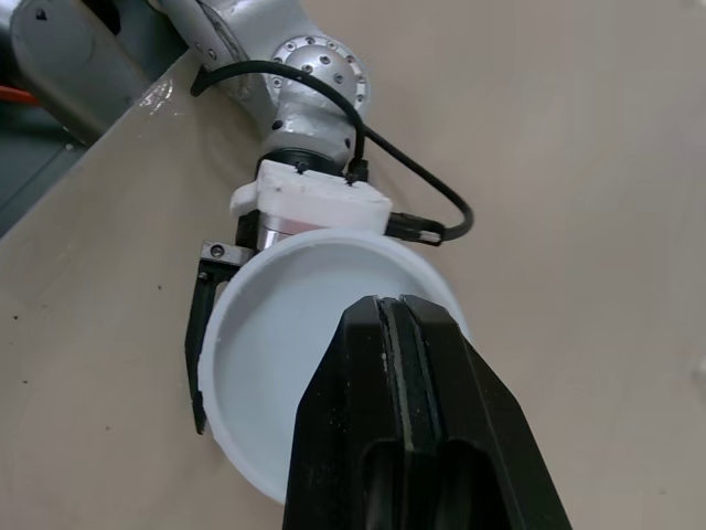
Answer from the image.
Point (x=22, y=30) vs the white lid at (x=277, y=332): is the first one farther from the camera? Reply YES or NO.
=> YES
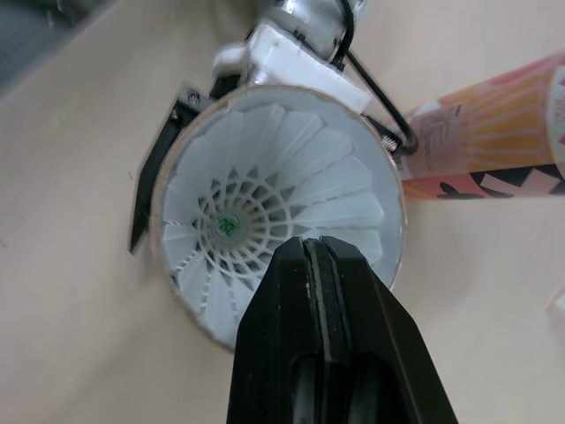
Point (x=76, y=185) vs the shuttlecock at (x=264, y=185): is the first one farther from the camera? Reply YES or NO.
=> YES
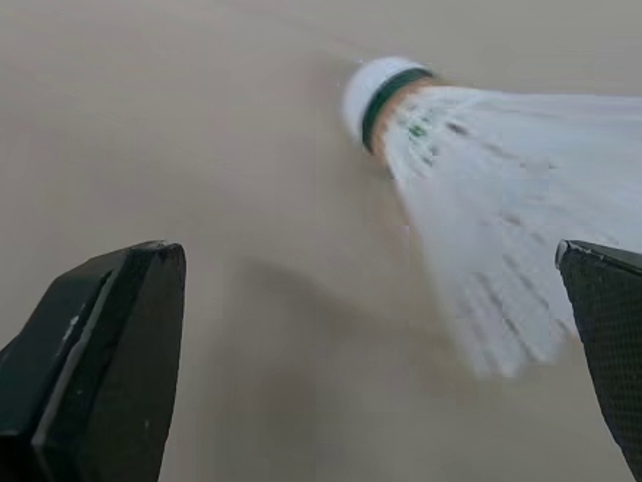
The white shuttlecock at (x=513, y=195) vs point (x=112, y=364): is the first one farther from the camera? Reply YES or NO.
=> YES
